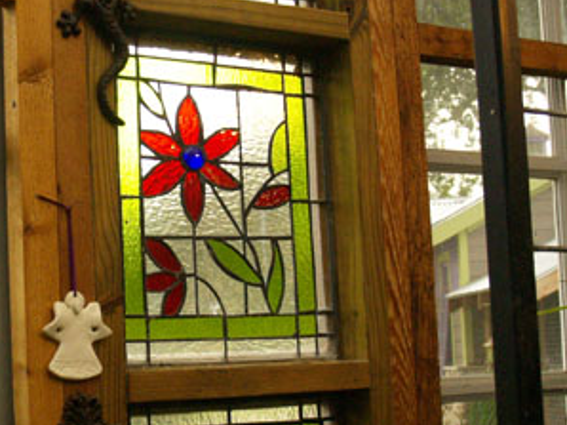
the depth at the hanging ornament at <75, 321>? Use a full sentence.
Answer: In camera coordinates, the hanging ornament at <75, 321> has a depth of 1.92 m.
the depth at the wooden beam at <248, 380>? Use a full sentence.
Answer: In camera coordinates, the wooden beam at <248, 380> has a depth of 2.06 m.
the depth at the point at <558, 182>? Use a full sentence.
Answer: In camera coordinates, the point at <558, 182> has a depth of 2.53 m.
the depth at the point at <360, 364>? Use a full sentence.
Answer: In camera coordinates, the point at <360, 364> has a depth of 2.16 m.
